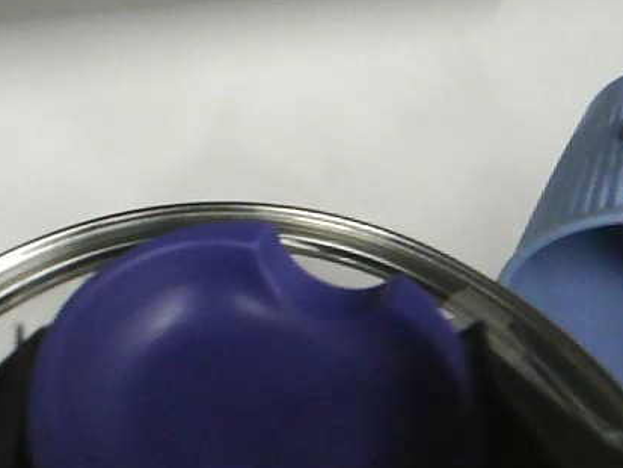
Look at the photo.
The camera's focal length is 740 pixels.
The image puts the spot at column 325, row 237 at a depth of 0.189 m.
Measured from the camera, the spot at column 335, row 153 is 0.447 m away.
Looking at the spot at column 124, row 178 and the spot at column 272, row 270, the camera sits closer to the spot at column 272, row 270.
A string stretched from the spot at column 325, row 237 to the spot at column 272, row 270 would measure 0.087 m.
